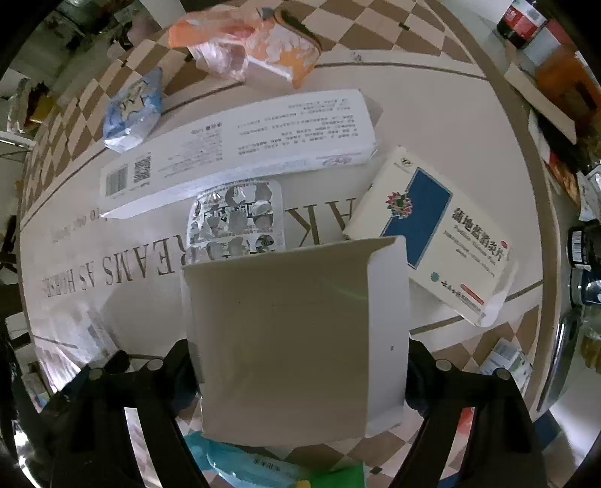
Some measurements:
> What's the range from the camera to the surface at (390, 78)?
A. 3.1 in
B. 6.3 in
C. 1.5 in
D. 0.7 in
B
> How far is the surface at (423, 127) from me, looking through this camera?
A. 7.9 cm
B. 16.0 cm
B
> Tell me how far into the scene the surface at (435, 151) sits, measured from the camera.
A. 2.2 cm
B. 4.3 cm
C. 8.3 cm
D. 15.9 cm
D
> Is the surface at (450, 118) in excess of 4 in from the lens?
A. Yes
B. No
A
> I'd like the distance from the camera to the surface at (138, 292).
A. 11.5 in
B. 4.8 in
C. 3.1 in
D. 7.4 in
D
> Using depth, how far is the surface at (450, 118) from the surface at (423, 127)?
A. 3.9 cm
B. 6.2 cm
A
